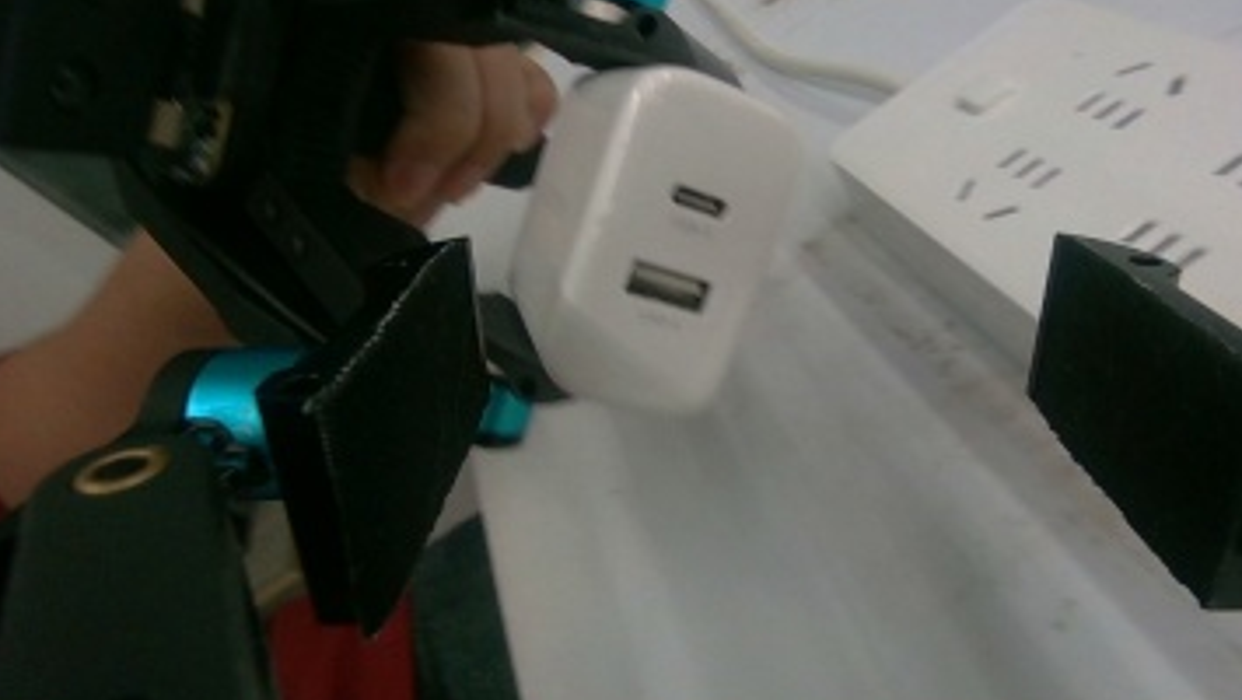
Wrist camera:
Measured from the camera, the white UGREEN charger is 0.13m away.
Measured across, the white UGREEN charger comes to 0.05m.
